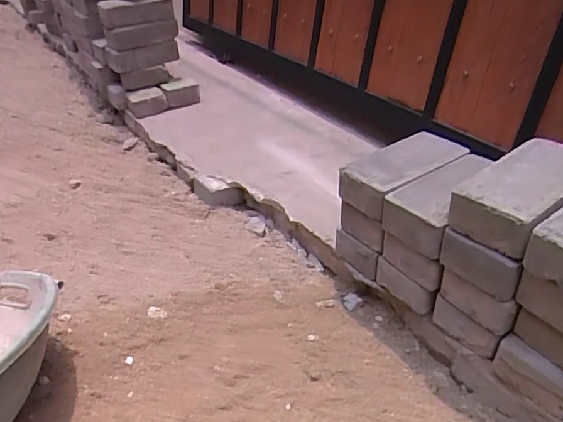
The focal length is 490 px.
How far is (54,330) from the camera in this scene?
77.0cm

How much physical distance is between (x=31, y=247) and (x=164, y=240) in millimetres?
260

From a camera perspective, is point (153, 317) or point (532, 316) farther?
point (153, 317)

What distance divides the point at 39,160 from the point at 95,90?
0.479 meters

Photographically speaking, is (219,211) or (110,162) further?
(110,162)

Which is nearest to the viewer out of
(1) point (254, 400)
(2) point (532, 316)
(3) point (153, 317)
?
(2) point (532, 316)

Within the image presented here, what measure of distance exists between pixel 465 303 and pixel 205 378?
393 millimetres

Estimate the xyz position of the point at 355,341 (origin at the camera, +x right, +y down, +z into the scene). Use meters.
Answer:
(0.122, 0.216, 0.816)

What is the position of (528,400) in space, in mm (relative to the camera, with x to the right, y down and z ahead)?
(327, 251, 667)

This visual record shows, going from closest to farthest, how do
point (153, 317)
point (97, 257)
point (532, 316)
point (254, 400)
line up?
point (532, 316) → point (254, 400) → point (153, 317) → point (97, 257)

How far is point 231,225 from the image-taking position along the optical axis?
1.092 metres

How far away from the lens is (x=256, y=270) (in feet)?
3.145

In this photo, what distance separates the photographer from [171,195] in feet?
3.842

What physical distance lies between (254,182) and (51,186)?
481 millimetres

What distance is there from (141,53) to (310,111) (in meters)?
0.507

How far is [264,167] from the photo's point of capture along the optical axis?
1191 millimetres

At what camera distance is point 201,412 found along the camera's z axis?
0.690 meters

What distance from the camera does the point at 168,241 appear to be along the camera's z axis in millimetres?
1023

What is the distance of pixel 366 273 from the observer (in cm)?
85.3

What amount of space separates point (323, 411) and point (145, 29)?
108.1 cm

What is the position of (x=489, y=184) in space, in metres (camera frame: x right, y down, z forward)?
(0.262, -0.033, 0.633)

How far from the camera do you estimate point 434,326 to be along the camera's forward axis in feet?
2.533

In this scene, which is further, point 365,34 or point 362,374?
point 365,34
